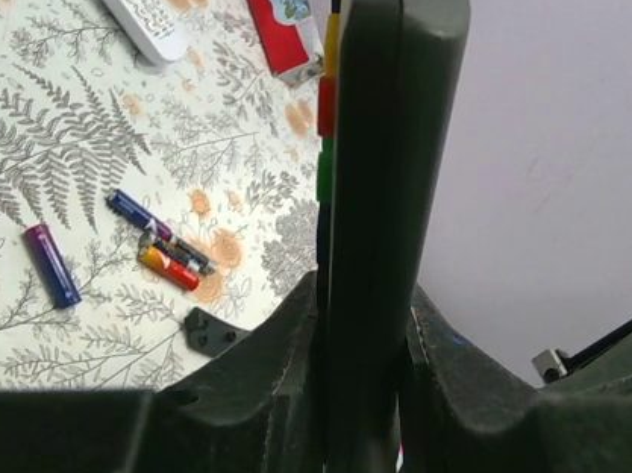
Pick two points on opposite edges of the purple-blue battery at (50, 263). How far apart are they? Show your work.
Actual span ≈ 4.2 cm
Edge pixels: (33, 226), (70, 305)
Span in pixels = √((70 - 33)² + (305 - 226)²) = 87 px
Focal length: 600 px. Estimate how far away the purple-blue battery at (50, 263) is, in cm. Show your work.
Depth = focal length × actual span / span in pixels = 600 × 4.2 / 87 = 29.0 cm
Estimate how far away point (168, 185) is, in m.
0.401
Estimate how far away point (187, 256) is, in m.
0.376
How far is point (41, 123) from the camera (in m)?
0.323
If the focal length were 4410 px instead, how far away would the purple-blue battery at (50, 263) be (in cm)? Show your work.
Depth = focal length × actual span / span in pixels = 4410 × 4.2 / 87 = 212.9 cm
